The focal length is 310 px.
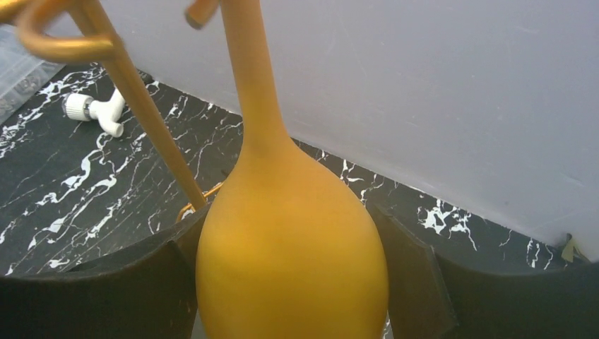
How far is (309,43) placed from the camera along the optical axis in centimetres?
32.4

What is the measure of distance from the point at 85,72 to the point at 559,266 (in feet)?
2.449

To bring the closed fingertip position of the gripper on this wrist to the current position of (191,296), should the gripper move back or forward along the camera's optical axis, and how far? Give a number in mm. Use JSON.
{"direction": "back", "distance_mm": 33}

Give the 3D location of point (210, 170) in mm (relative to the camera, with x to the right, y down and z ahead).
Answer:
(-123, -3, 422)

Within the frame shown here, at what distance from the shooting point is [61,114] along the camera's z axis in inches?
17.95

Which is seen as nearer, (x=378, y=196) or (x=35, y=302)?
(x=35, y=302)

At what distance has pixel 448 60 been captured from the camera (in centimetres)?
27.6

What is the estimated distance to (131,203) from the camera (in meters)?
0.393

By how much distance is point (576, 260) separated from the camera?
1.252 ft

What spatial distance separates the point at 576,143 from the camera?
0.926ft

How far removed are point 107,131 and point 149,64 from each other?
0.409ft

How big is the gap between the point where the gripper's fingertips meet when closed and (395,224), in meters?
0.055

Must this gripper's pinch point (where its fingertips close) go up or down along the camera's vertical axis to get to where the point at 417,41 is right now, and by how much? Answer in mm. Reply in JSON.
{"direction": "up", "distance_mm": 136}

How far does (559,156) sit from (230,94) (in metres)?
0.399

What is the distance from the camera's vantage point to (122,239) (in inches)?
14.55

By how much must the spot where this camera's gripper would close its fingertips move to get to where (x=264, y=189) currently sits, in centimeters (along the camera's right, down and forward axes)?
(-0.2, -1.3, -6.8)

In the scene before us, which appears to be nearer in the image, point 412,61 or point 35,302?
point 35,302

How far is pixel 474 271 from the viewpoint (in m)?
0.067

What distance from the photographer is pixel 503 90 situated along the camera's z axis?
274mm

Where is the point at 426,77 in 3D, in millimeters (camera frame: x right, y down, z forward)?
(124, -94, 299)

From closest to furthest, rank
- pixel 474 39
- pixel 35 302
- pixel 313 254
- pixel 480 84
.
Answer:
1. pixel 35 302
2. pixel 313 254
3. pixel 474 39
4. pixel 480 84

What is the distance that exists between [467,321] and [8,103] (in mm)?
607

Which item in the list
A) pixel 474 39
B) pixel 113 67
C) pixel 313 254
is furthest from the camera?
pixel 474 39

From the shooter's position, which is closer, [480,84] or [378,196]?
[480,84]

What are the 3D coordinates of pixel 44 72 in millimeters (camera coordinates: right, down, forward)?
(-401, -157, 474)

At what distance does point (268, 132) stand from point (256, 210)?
0.021 metres

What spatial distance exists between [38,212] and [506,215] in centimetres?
59.8
